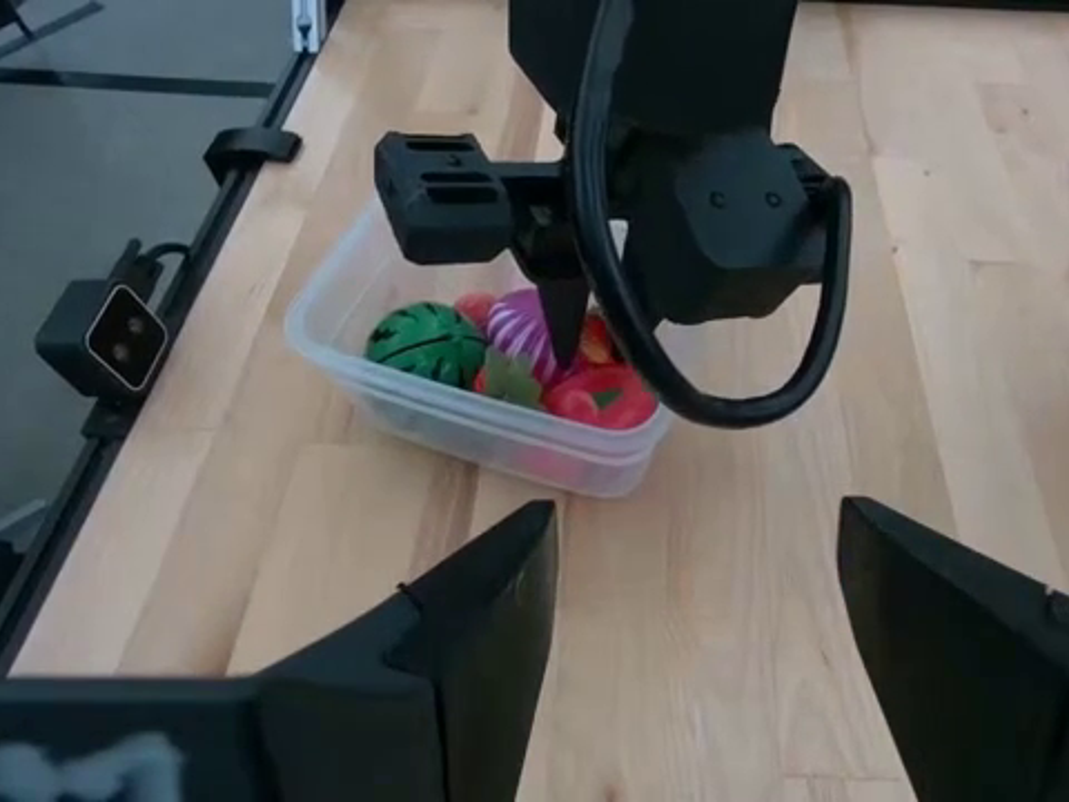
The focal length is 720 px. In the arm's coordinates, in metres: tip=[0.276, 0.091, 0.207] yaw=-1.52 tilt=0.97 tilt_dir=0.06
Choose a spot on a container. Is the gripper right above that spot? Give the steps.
Container: pixel (582, 457)
Going straight down, the gripper lands at: (660, 758)
Offset right in the picture ≈ -0.030 m
Offset up in the picture ≈ 0.098 m
Picture right, in the arm's axes = (cos(yaw), sin(yaw)) = (cos(-1.52), sin(-1.52)) = (0.051, -0.999)
Picture up, in the arm's axes = (-sin(yaw), cos(yaw)) = (0.999, 0.051)
Move = offset right × picture right + offset up × picture up = -0.030 × (0.051, -0.999) + 0.098 × (0.999, 0.051) = (0.096, 0.035) m
Target = tip + move = (0.276, 0.091) + (0.096, 0.035) = (0.372, 0.126) m
Length of the move = √(0.096² + 0.035²) = 0.102 m
Lined up (within 0.02 m)? 0.102 ≥ 0.02, so no
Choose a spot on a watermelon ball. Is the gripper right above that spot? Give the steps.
Watermelon ball: pixel (428, 344)
Going straight down, the gripper lands at: (660, 758)
Offset right in the picture ≈ -0.101 m
Offset up in the picture ≈ 0.159 m
Picture right, in the arm's axes = (cos(yaw), sin(yaw)) = (cos(-1.52), sin(-1.52)) = (0.051, -0.999)
Picture up, in the arm's axes = (-sin(yaw), cos(yaw)) = (0.999, 0.051)
Move = offset right × picture right + offset up × picture up = -0.101 × (0.051, -0.999) + 0.159 × (0.999, 0.051) = (0.154, 0.109) m
Target = tip + move = (0.276, 0.091) + (0.154, 0.109) = (0.430, 0.200) m
Length of the move = √(0.154² + 0.109²) = 0.189 m
Lined up (within 0.02 m)? 0.189 ≥ 0.02, so no
